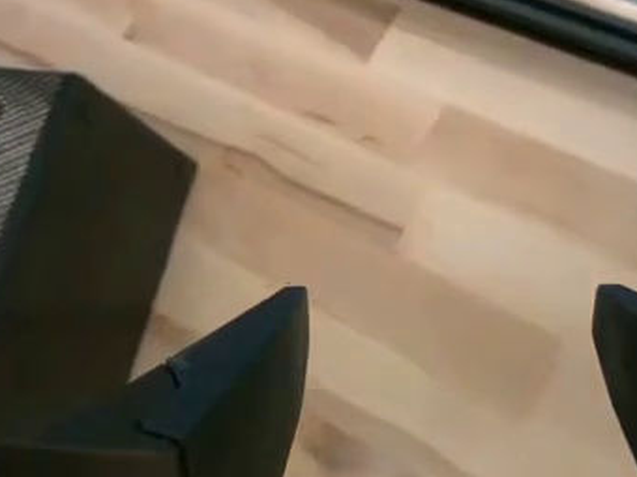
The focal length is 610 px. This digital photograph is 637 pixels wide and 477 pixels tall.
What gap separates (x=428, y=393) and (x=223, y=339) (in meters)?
0.225

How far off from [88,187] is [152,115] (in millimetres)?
108

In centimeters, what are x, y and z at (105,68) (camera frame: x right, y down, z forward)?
(-13.3, -10.8, 40.6)

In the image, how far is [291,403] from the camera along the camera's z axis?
0.096m

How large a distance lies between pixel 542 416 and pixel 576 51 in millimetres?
191

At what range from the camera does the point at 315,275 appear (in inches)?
12.76

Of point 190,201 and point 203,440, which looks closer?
point 203,440

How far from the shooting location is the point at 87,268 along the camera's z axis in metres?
0.297

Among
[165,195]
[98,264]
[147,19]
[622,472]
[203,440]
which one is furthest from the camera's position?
[147,19]

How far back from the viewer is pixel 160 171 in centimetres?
33.2

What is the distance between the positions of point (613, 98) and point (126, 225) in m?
0.255

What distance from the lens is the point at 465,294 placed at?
0.297 m

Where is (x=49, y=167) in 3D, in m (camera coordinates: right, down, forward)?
(-0.110, -0.030, 0.270)

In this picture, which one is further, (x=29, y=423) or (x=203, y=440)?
(x=29, y=423)

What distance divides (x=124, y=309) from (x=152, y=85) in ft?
0.479

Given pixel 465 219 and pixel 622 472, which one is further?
pixel 465 219

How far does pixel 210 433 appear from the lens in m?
0.067

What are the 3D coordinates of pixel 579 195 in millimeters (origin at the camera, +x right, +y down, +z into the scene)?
(131, -21, 291)

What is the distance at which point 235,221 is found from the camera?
0.347m

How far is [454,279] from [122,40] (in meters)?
0.266

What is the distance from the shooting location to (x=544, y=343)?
0.916ft

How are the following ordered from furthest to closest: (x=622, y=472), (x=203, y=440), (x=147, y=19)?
(x=147, y=19) > (x=622, y=472) > (x=203, y=440)

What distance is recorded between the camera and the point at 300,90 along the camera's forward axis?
14.06 inches
